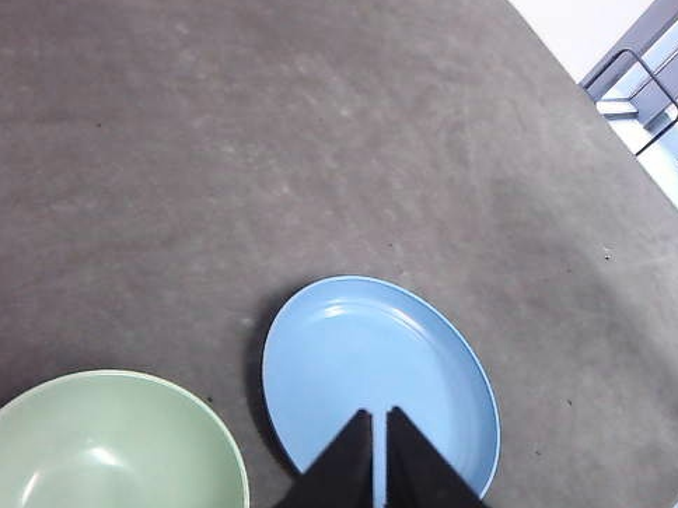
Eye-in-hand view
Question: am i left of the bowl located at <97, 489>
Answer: no

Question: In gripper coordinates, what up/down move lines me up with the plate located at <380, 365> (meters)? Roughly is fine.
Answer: 0.17 m down

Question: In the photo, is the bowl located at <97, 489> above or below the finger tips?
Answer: below

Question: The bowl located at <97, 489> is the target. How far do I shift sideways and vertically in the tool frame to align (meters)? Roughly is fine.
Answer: 0.16 m left, then 0.17 m down

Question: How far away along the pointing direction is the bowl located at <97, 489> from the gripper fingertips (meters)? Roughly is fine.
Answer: 0.19 m

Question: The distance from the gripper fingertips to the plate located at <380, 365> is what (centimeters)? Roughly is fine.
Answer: 38 cm

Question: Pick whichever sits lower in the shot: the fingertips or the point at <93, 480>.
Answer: the point at <93, 480>

